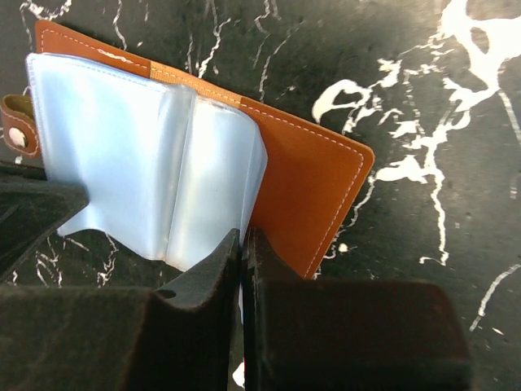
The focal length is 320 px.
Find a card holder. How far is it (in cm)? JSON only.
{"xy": [167, 160], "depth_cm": 14.3}
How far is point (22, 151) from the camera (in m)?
0.152
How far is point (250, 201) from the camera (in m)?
0.142
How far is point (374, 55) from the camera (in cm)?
11.4
